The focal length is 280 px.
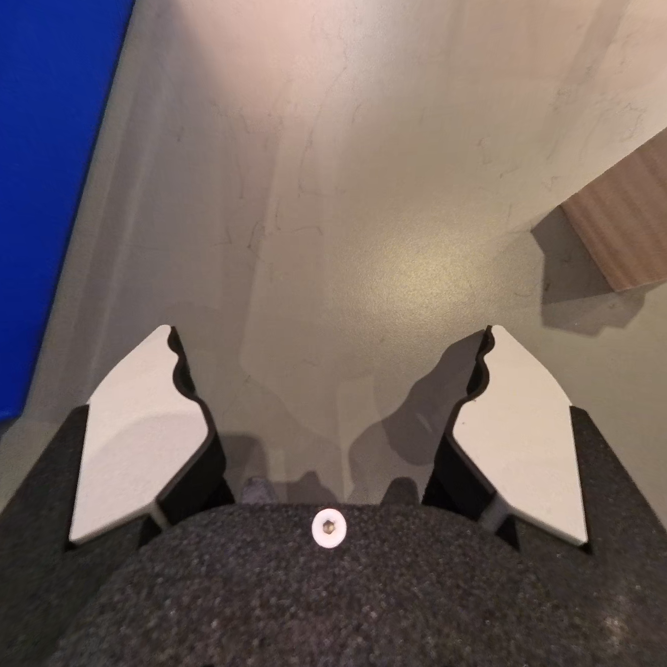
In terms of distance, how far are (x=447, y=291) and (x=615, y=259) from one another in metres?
0.07

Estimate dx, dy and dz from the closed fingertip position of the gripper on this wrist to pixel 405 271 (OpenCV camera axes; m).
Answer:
(0.036, -0.021, -0.006)

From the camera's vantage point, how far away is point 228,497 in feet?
0.41

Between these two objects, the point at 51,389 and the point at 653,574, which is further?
the point at 51,389

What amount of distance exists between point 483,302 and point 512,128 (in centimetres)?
9.5

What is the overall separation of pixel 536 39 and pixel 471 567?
0.24 meters

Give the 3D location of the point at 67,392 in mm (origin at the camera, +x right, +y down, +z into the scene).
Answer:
(-123, 27, 130)

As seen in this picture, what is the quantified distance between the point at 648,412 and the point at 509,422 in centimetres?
11.5

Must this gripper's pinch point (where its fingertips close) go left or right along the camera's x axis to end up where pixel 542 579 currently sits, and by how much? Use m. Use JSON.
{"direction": "right", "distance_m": 0.036}

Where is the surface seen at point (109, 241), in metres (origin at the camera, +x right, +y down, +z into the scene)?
(-0.111, -0.046, 0.138)

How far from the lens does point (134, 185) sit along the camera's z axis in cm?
14.2

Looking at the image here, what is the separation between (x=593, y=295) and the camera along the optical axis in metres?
0.14

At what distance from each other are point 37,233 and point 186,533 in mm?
147

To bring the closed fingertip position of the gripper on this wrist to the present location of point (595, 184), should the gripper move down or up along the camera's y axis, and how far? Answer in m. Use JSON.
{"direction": "up", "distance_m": 0.056}

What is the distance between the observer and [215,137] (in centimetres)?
14.5

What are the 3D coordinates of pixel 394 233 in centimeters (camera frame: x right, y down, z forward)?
(3.0, -5.0, 14.0)

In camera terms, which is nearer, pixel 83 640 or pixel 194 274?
pixel 83 640

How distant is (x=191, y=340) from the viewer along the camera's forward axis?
13.3 cm

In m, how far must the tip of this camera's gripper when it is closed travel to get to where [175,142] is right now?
0.12

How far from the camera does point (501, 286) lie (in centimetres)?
13.6

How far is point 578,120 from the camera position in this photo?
0.15 metres

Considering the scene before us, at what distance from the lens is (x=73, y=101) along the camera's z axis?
0.416 ft

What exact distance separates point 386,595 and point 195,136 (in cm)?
19.3

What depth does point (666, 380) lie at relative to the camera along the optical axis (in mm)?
131
